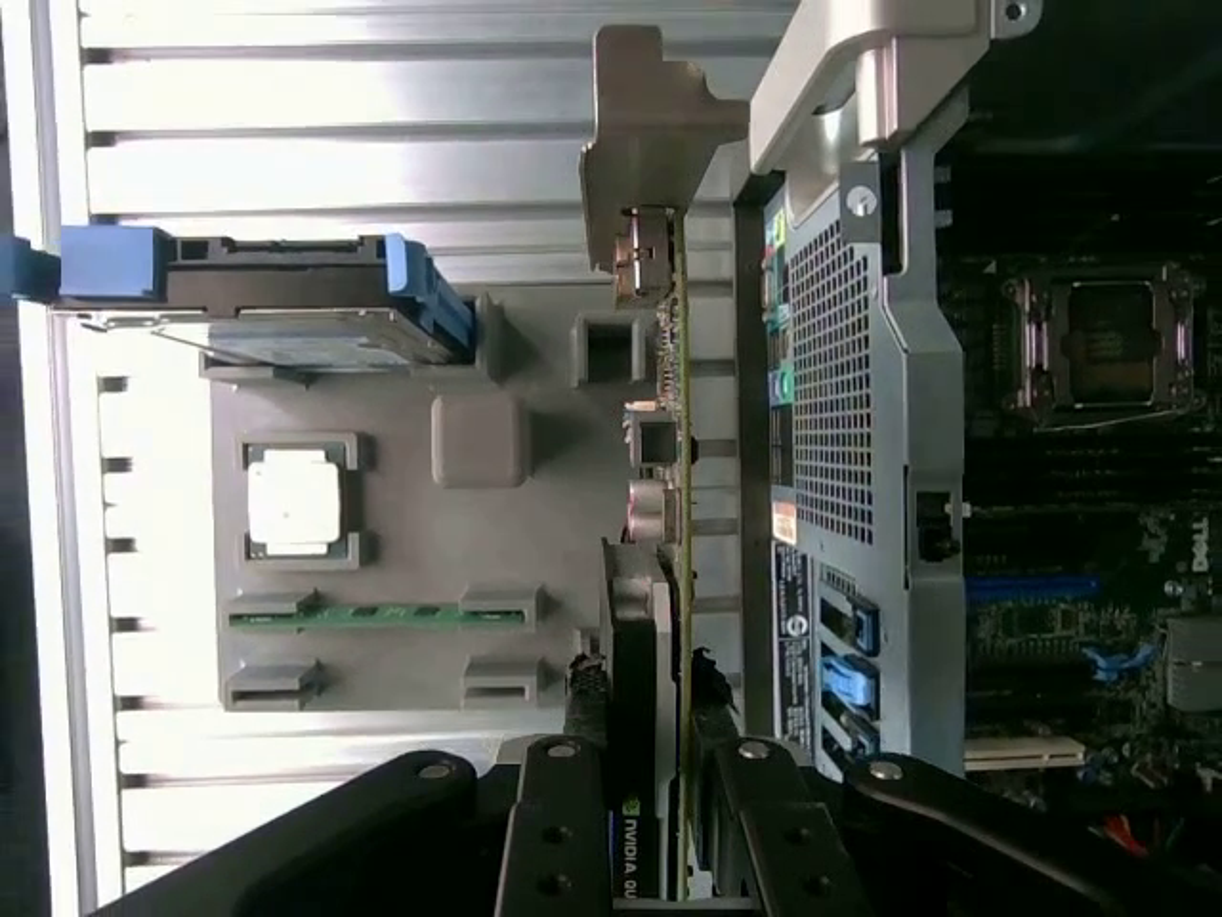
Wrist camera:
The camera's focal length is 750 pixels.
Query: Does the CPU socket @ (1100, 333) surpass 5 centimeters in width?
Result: yep
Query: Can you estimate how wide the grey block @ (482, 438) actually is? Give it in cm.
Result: 2.9
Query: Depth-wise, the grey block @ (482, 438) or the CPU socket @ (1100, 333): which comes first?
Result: grey block
